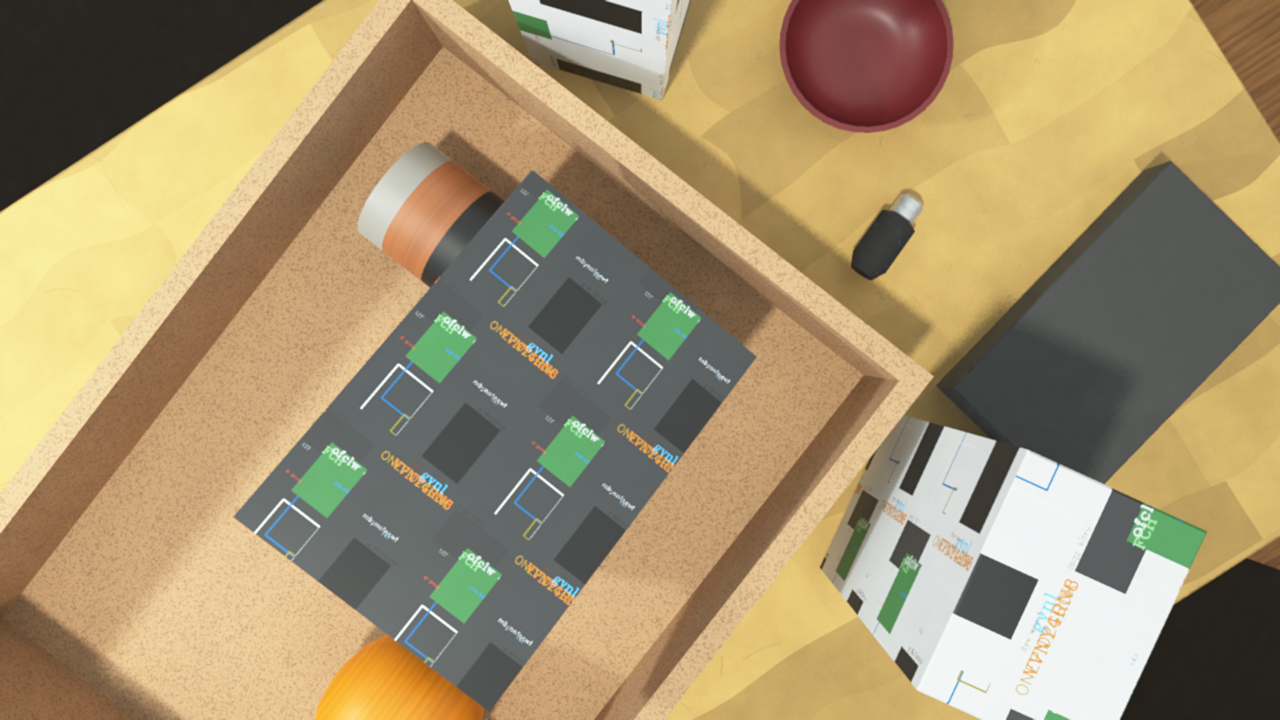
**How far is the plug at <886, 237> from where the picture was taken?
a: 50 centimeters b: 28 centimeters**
a

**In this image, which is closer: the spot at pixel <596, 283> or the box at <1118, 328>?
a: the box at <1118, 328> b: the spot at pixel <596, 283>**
b

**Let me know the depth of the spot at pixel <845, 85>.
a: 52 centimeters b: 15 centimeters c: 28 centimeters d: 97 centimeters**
a

